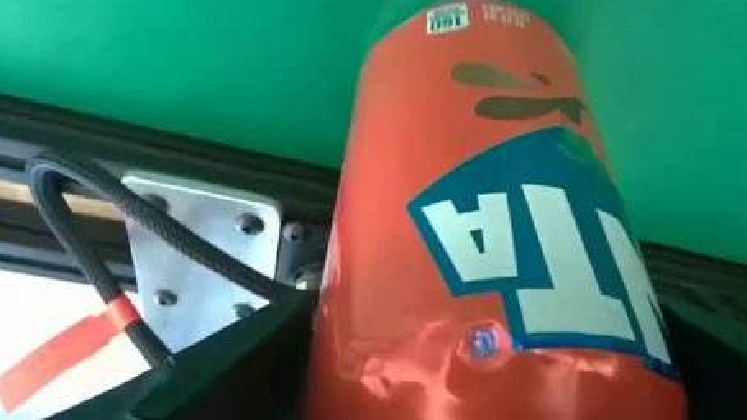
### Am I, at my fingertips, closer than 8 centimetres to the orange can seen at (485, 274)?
Yep.

